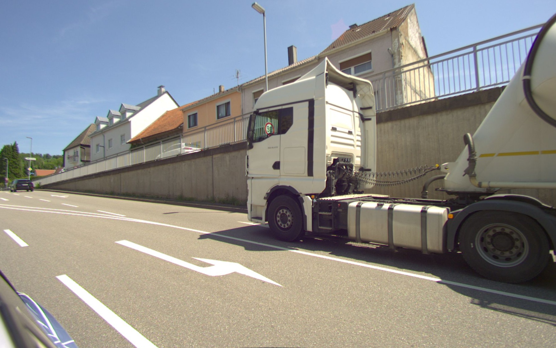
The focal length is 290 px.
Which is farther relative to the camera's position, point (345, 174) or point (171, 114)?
point (171, 114)

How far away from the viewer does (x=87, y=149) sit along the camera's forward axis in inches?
1902

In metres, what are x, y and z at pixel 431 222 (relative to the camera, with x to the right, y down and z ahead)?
(2.46, 0.75, 4.51)

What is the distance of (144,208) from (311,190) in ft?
34.4

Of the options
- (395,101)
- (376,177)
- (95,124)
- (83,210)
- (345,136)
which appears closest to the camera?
(345,136)

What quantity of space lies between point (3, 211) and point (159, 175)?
24.8 ft

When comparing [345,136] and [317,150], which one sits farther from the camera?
[317,150]

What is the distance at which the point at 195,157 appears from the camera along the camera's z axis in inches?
626

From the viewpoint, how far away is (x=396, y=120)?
7205 mm

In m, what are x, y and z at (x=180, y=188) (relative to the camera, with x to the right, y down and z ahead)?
(-5.48, 0.85, 17.00)

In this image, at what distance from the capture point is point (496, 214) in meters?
4.50

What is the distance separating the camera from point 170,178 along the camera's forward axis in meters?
17.8

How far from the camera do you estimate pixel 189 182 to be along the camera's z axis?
16442mm

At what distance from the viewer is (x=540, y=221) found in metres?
4.03

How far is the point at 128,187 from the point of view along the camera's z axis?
21.9m

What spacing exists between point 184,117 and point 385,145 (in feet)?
85.4

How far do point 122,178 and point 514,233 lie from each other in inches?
947

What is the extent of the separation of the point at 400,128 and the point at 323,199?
2.94 m

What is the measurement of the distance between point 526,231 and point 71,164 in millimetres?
58424

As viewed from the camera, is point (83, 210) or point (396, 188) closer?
point (396, 188)

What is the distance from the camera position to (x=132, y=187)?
70.3ft

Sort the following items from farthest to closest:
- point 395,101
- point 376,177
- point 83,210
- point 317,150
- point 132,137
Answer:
point 132,137, point 83,210, point 395,101, point 376,177, point 317,150

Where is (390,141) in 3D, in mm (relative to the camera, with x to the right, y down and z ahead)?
(2962, -771, 7349)
